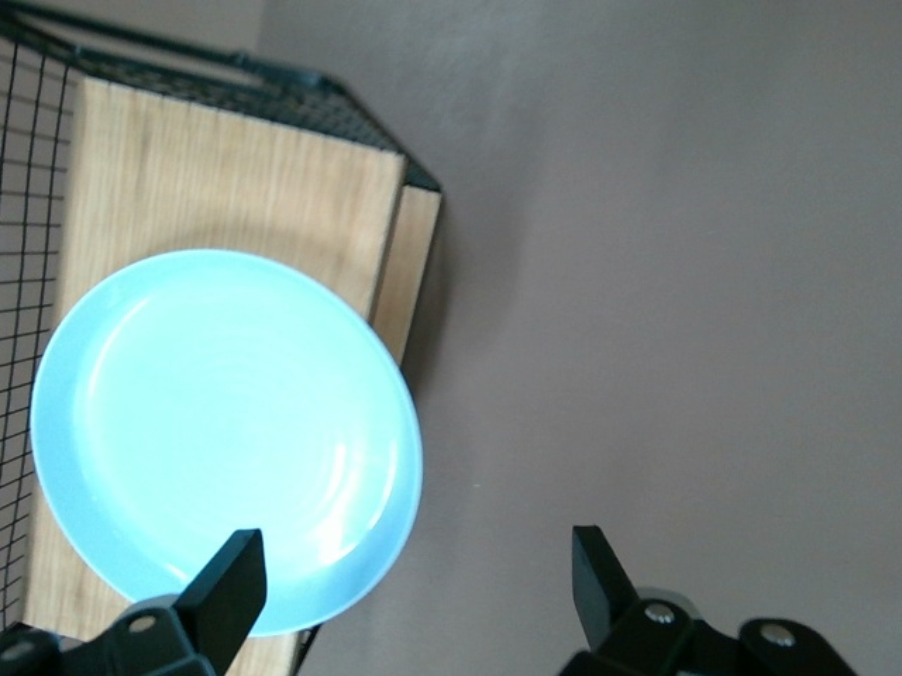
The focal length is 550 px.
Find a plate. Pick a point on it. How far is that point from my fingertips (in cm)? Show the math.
Where the fingertips would meet: at (418, 538), depth ≈ 16.4 cm
Plate: at (214, 397), depth ≈ 25.4 cm
Forward = object depth − fingertip depth = 25.4 − 16.4 = 9.0 cm
Right of the fingertips ≈ -10.1 cm
Down from the fingertips ≈ -3.3 cm
Total distance = √(forward² + right² + down²) = √(9.0² + (-10.1)² + (-3.3)²) = 13.9 cm
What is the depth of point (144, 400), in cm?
25.6
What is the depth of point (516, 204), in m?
0.386
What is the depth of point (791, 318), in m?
0.384
